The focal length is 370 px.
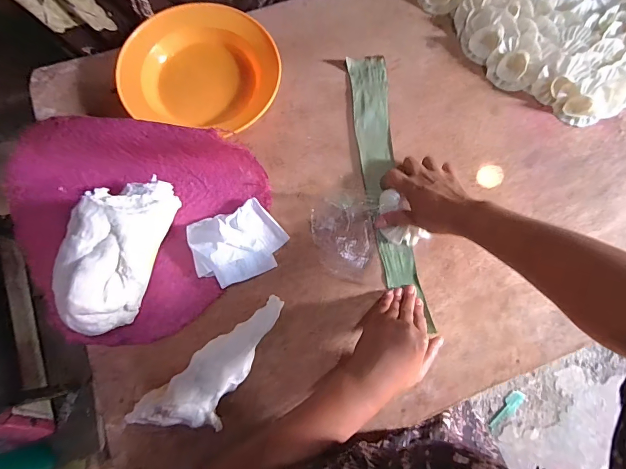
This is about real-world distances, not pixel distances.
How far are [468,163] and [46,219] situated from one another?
1.959ft

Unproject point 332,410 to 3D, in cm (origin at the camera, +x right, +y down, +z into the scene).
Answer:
(2.2, 19.0, 40.1)

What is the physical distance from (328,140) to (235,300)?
26.4 centimetres

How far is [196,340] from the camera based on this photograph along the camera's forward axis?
0.495m

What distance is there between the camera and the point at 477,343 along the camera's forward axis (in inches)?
18.75

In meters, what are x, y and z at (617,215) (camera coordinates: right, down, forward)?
(0.438, -0.028, 0.500)

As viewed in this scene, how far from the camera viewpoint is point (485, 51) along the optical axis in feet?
1.809

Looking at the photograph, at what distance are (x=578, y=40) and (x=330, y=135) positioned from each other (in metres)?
0.388

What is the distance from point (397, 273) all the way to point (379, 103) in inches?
10.13

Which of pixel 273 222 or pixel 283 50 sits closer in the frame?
pixel 273 222

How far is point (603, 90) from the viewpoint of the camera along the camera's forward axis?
1.658ft

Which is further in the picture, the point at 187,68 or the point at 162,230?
the point at 187,68

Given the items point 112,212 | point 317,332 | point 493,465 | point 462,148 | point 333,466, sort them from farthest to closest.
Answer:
1. point 462,148
2. point 317,332
3. point 112,212
4. point 333,466
5. point 493,465

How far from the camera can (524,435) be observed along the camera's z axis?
125.8cm

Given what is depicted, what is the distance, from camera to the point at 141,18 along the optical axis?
0.567 meters

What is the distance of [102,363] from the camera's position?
48.5cm

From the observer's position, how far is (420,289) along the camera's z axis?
49.3 centimetres

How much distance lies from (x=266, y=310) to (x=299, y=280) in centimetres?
6.3

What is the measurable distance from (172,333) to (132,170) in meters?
0.228

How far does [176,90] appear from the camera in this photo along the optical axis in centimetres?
57.9

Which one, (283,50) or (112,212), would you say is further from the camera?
(283,50)

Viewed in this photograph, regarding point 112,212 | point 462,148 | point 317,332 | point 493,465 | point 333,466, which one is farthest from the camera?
point 462,148

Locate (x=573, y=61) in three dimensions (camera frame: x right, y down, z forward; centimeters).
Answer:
(37.6, -25.0, 50.6)
